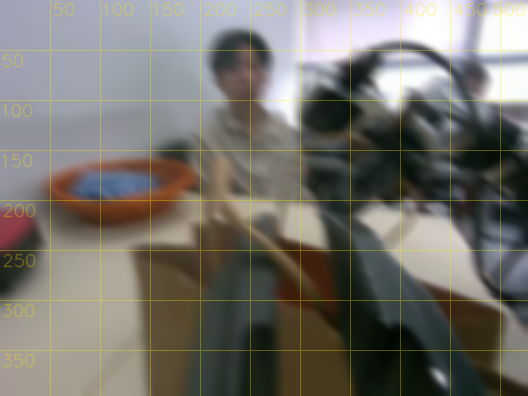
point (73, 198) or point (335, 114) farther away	point (73, 198)
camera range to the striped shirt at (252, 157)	1.00 m
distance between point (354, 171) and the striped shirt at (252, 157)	0.77 m
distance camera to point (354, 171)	0.23 m
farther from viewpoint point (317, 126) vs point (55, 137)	point (55, 137)
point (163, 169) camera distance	0.94 m
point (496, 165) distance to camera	0.32 m
